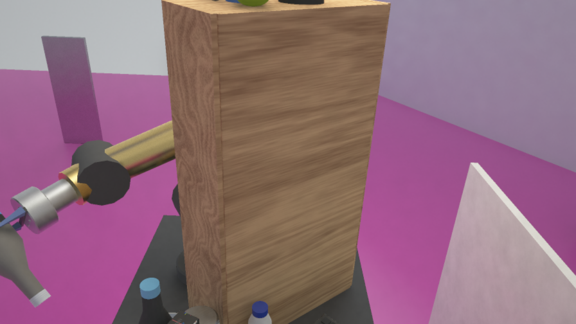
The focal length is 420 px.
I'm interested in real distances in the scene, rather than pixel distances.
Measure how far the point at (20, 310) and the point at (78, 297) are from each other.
Approx. 23.4 cm.

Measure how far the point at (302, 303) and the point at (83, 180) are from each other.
Approx. 51.8 cm.

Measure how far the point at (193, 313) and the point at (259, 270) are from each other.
Approx. 14.4 cm.

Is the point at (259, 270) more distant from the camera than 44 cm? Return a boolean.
True

